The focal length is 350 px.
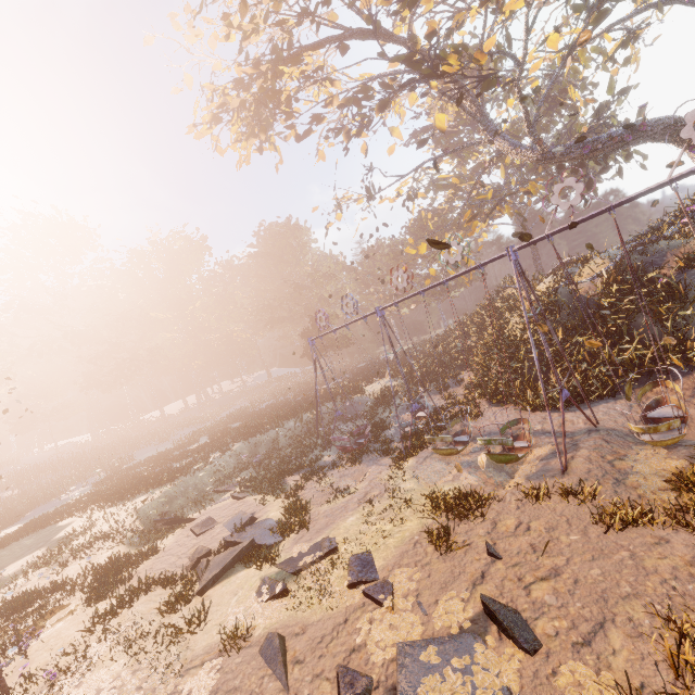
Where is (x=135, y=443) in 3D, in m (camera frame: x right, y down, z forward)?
(-28.75, 13.02, 47.06)

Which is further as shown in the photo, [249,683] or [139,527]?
[139,527]

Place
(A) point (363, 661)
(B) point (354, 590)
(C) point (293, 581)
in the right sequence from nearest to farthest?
1. (A) point (363, 661)
2. (B) point (354, 590)
3. (C) point (293, 581)

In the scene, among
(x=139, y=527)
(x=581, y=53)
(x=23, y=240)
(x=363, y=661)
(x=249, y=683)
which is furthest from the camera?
(x=23, y=240)

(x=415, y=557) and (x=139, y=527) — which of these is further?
(x=139, y=527)

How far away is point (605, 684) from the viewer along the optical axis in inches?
176

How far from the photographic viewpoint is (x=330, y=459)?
57.8 feet

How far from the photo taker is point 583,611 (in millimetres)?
5488

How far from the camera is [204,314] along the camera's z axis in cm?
6506

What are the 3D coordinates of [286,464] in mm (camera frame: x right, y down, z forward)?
(-3432, 6530, 19438)

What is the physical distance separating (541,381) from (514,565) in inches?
187

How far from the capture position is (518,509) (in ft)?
27.8

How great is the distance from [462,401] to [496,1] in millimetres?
18550

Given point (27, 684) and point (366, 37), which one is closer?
point (27, 684)

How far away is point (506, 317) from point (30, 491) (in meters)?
47.3

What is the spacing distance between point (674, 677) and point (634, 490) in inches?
194

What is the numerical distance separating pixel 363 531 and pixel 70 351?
6402 cm

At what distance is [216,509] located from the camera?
1638cm

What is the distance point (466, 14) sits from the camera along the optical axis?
16.9 meters

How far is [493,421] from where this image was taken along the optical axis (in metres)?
14.8

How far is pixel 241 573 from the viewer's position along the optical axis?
1017cm

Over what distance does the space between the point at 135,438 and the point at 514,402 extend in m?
57.0

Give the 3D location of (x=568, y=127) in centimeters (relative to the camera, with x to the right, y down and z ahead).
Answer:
(2428, -2417, 3819)
